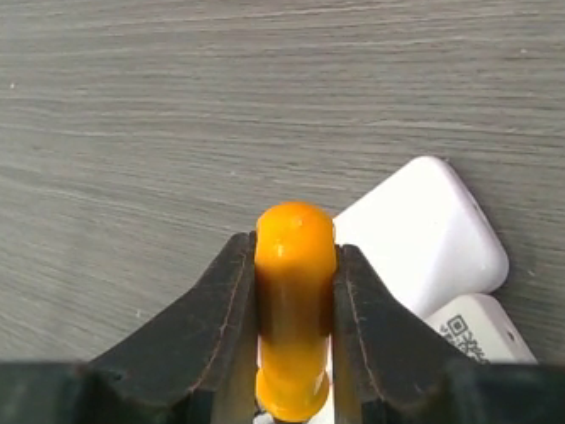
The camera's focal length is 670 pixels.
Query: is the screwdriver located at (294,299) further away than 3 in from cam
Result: yes
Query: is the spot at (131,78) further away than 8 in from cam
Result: yes
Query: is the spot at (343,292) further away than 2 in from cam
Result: yes
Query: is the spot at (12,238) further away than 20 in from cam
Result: no
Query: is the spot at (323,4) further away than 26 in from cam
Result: no
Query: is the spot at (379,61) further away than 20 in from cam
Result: no
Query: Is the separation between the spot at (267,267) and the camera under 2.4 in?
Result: no
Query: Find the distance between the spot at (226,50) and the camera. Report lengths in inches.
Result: about 13.0 in
